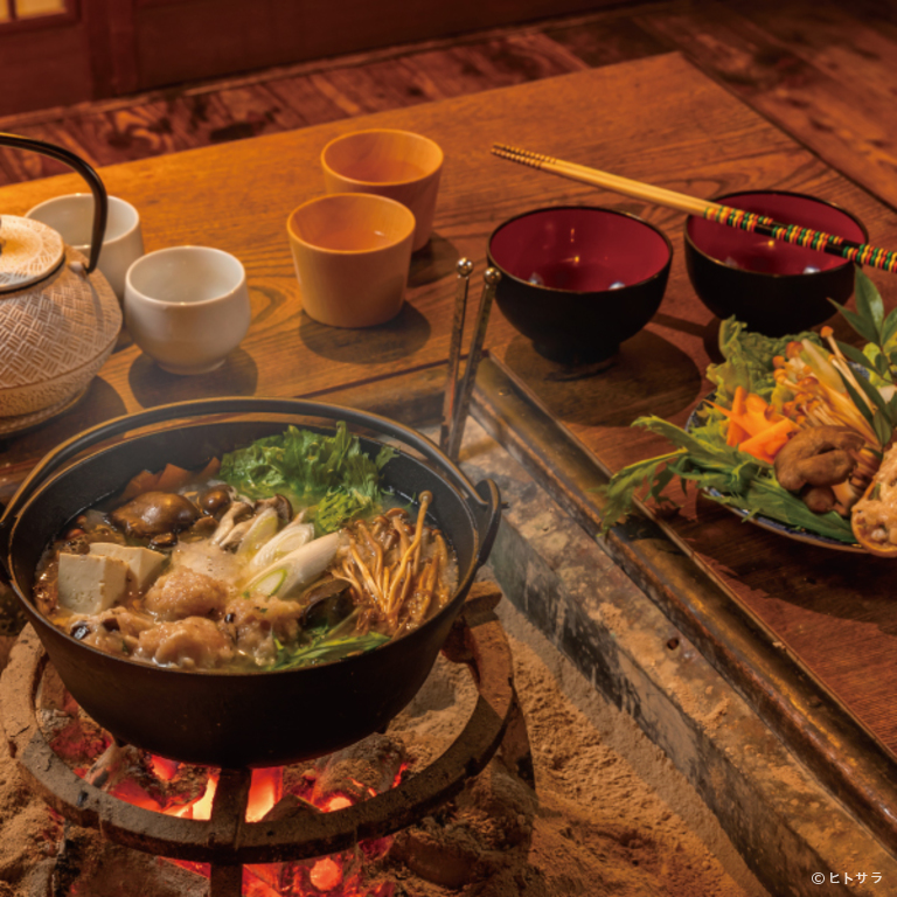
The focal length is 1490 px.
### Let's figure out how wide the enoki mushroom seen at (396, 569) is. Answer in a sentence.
The width across the enoki mushroom seen at (396, 569) works out to 5.5 cm.

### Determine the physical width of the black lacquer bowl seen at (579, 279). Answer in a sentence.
Measured across, the black lacquer bowl seen at (579, 279) comes to 11.2 cm.

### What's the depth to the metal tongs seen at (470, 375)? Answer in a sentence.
The distance from the camera to the metal tongs seen at (470, 375) is 94.0 cm.

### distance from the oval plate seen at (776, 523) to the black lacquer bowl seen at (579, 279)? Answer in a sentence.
Measured point to point, the oval plate seen at (776, 523) and the black lacquer bowl seen at (579, 279) are 27.6 cm apart.

